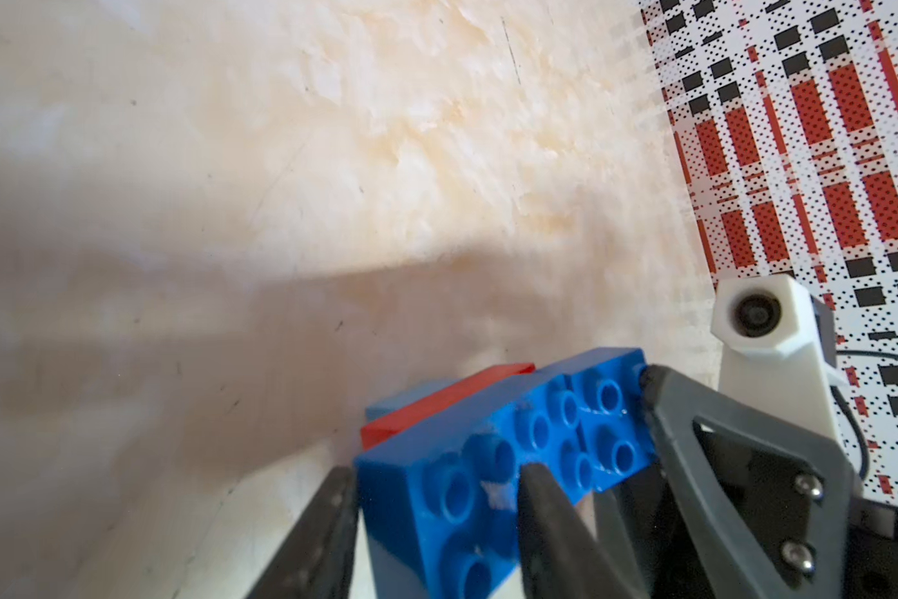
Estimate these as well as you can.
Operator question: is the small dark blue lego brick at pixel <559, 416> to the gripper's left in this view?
No
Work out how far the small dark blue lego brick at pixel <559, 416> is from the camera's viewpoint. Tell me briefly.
About 11.3 cm.
